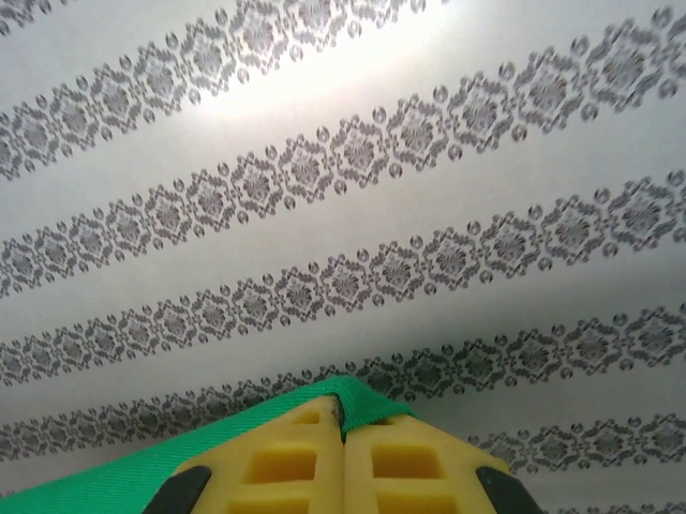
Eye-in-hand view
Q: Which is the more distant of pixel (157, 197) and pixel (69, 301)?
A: Pixel (69, 301)
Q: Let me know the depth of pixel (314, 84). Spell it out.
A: Four hundred eight millimetres
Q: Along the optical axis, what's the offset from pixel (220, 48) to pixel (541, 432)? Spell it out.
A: Eighty-six millimetres
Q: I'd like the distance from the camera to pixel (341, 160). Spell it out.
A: Four hundred twenty-nine millimetres
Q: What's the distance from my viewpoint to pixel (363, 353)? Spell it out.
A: Five hundred seven millimetres
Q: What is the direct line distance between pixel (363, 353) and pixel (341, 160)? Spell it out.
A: Two hundred twenty-nine millimetres
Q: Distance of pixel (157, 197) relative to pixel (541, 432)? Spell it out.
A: Five hundred thirty millimetres
